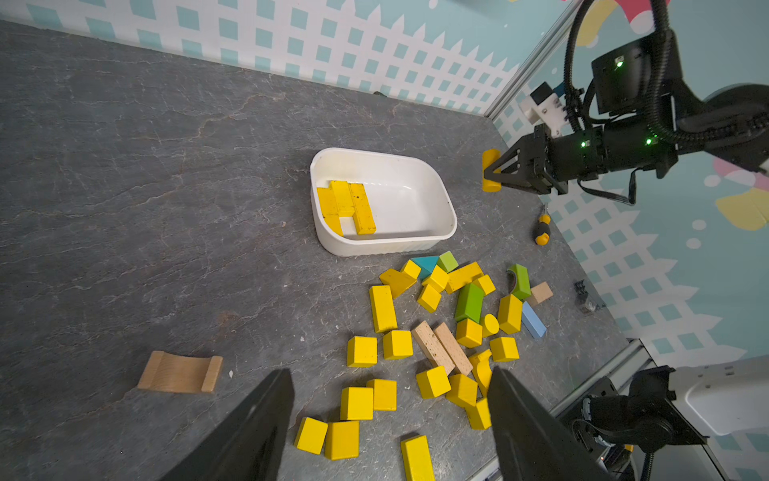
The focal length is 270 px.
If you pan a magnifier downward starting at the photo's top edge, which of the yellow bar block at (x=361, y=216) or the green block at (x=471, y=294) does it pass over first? the yellow bar block
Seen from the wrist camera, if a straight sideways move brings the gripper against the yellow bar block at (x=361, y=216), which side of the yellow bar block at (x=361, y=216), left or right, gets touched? right
